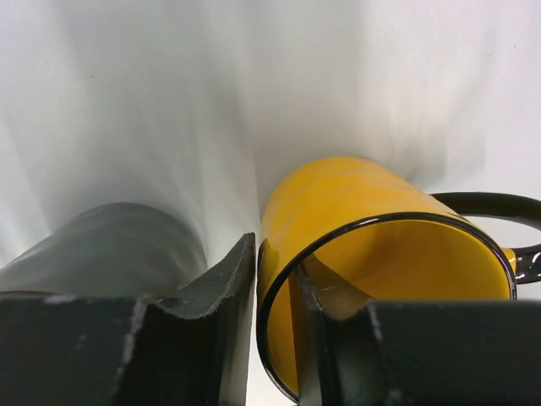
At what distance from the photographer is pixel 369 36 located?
0.495 feet

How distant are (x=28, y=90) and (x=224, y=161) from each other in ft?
0.318

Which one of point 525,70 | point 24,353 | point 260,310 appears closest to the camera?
point 24,353

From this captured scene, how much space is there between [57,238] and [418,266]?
161 mm

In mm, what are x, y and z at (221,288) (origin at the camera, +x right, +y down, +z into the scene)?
(-14, 22, 86)

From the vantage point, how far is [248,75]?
0.155 m

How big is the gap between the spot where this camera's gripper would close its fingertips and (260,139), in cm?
5.3

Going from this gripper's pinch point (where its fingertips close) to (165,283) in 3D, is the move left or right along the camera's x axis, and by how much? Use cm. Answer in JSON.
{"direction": "left", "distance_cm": 4.2}

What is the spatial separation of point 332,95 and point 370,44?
0.028 meters

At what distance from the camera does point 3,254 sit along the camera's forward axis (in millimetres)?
185

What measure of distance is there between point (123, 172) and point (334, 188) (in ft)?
0.360

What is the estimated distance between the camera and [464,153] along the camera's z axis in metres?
0.173

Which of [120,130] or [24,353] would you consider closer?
[24,353]

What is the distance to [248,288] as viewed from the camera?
10.8 cm

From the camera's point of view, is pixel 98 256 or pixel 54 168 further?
pixel 54 168

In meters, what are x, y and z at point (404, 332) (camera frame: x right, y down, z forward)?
(0.013, 0.013, 0.032)

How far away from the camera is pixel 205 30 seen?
148 mm

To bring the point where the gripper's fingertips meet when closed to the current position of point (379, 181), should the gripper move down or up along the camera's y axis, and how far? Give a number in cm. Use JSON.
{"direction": "up", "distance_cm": 2.6}

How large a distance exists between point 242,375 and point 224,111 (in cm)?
11.7

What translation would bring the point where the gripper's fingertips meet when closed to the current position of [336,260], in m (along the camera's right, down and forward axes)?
(0.035, 0.014, 0.031)

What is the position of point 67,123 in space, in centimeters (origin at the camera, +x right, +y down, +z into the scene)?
(-10.1, -4.0, 16.0)

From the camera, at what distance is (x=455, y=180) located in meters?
0.179

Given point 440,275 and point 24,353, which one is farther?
point 440,275

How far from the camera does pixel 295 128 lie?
16.5cm

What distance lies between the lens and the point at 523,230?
192 millimetres

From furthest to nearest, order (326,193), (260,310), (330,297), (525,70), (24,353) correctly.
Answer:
(525,70) > (326,193) > (260,310) > (330,297) > (24,353)

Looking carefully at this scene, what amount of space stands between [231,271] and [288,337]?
5.3cm
